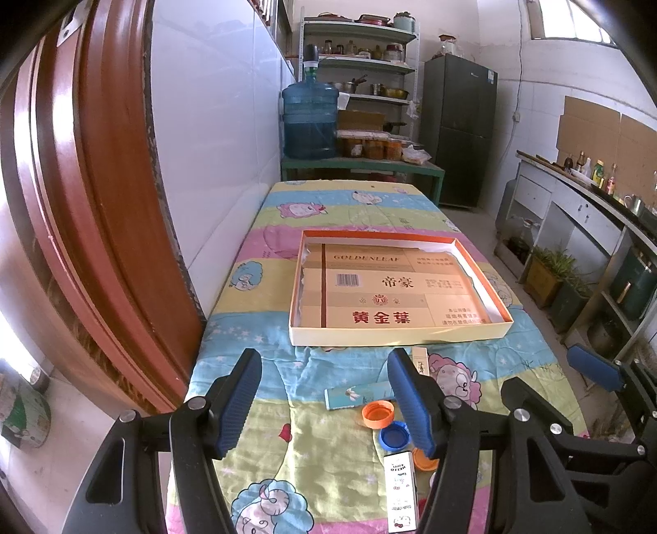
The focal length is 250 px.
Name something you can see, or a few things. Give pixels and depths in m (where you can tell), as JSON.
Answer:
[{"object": "fridge", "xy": [459, 131], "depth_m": 1.630}, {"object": "shallow cardboard tray", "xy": [393, 335], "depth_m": 0.274}, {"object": "counter", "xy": [595, 197]}, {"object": "white tiled wall", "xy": [214, 143], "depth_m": 0.318}, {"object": "water jug", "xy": [310, 119]}, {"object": "teal box", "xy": [352, 396], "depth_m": 0.235}]

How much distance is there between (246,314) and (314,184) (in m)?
0.591

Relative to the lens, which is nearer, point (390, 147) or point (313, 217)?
point (313, 217)

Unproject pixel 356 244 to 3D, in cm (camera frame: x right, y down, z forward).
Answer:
(5.6, -7.6, 45.5)

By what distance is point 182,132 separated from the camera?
222 millimetres

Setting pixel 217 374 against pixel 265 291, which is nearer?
pixel 217 374

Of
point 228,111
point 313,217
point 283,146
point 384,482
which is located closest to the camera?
point 384,482

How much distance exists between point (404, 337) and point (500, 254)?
5.265 feet

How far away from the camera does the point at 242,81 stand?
0.386 m

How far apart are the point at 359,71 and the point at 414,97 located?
0.570 metres

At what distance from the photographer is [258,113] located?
566 mm

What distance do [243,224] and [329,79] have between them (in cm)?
214.3

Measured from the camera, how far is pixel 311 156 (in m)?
1.060

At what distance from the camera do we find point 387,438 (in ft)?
0.651

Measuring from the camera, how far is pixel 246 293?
1.166ft

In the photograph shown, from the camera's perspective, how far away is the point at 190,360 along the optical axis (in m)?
0.269

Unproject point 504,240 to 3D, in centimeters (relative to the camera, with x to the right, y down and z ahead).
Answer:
(122.3, -31.1, 139.2)

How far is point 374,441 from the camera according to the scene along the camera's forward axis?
0.200 metres
